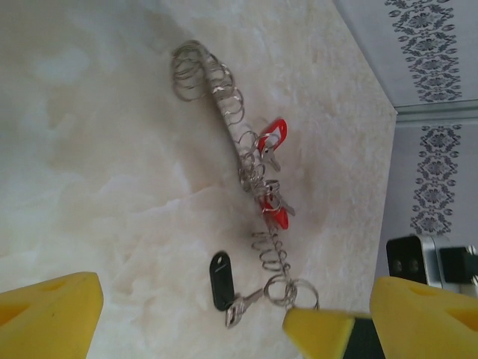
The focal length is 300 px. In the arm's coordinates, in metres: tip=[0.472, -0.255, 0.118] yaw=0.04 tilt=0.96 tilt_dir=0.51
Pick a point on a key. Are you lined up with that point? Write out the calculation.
Key: pixel (240, 306)
Spot straight below the gripper: (92, 237)
Error right in the image ≈ 0.123 m
Error up in the image ≈ -0.084 m
Image right, in the arm's axes = (cos(yaw), sin(yaw)) = (cos(0.04), sin(0.04)) = (0.999, 0.040)
Image up, in the arm's axes = (-sin(yaw), cos(yaw)) = (-0.040, 0.999)
Move = error right × image right + error up × image up = 0.123 × (0.999, 0.040) + (-0.084) × (-0.040, 0.999) = (0.126, -0.079) m
Target = tip + move = (0.472, -0.255) + (0.126, -0.079) = (0.598, -0.334) m
Length of the move = √(0.126² + (-0.079)²) = 0.149 m
Lined up (within 0.02 m)? 0.149 ≥ 0.02, so no
